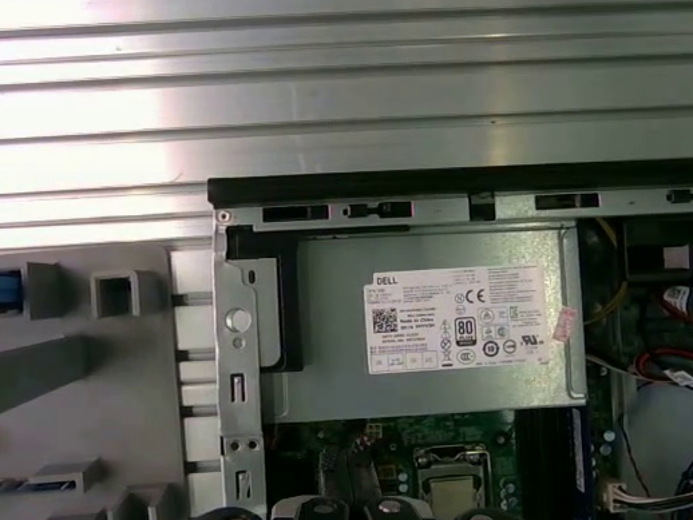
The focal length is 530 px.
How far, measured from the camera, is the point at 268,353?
0.208 metres

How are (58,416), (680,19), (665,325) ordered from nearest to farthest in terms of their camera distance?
(665,325)
(58,416)
(680,19)

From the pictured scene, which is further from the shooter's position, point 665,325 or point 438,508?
point 438,508

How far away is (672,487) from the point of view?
382 mm

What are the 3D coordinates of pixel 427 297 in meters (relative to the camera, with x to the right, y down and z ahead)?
(0.034, 0.016, 0.226)

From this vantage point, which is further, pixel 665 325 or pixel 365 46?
pixel 365 46

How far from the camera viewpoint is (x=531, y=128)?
1.303 feet

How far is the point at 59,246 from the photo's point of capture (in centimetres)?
36.6

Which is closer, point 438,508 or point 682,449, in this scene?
point 438,508

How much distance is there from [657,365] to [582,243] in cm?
9.7

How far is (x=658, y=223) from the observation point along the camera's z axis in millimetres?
237

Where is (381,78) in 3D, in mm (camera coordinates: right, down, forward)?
(25, -133, 389)

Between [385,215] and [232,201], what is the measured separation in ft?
0.203

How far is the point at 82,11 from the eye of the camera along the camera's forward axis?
37.2 cm

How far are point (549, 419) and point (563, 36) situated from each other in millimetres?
278

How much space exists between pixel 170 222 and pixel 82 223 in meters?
0.063

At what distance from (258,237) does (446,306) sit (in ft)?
0.274

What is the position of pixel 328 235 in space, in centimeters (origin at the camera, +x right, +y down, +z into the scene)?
(-0.8, -1.0, 22.0)

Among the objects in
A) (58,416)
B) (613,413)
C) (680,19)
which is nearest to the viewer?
(58,416)

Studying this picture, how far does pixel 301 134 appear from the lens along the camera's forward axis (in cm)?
38.3

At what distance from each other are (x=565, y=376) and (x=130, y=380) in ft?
0.918

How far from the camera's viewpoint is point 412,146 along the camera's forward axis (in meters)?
0.389

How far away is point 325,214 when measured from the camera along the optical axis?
0.214m
